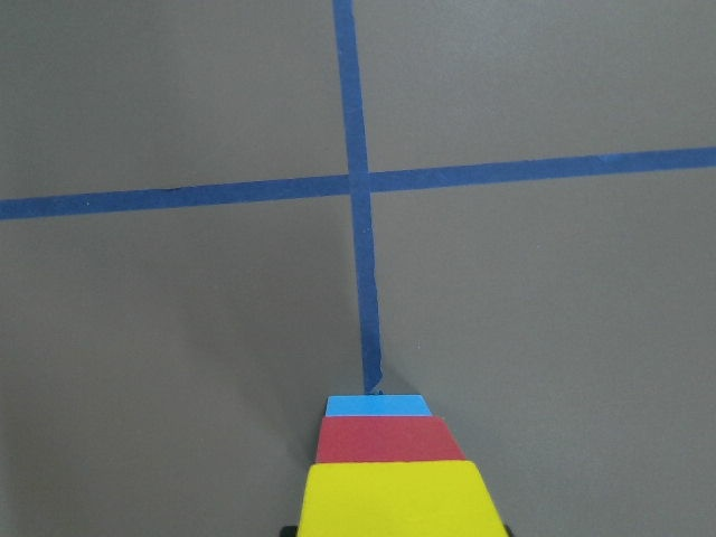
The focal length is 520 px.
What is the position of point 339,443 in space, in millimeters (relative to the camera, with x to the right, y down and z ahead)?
(-6, 61, 184)

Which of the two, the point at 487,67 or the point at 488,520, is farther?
the point at 487,67

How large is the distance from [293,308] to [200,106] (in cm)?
11.0

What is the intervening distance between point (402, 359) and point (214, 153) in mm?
140

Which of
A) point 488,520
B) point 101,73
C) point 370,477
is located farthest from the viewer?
point 101,73

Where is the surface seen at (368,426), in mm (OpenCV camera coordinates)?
(4, 61, 202)

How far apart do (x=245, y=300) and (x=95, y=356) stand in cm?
8.1

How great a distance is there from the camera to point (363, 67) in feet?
0.845

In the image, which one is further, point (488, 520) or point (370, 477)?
point (370, 477)

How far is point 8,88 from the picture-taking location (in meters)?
0.257

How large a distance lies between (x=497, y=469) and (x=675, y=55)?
227 millimetres

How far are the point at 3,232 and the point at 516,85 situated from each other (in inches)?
10.51

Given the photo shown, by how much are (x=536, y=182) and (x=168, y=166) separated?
0.604ft

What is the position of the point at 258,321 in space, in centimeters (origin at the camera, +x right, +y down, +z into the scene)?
(-5.0, 2.6, 26.3)

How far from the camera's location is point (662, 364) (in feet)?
0.868

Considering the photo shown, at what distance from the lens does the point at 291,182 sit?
0.852 ft

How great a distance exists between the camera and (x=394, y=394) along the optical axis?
26.4 cm

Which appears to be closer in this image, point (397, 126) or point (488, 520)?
point (488, 520)

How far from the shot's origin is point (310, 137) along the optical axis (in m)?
0.259

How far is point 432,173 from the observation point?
26.0 cm

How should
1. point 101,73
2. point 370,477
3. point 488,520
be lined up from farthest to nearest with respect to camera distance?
point 101,73
point 370,477
point 488,520

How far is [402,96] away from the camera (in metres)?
0.258

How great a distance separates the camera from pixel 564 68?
25.8 centimetres
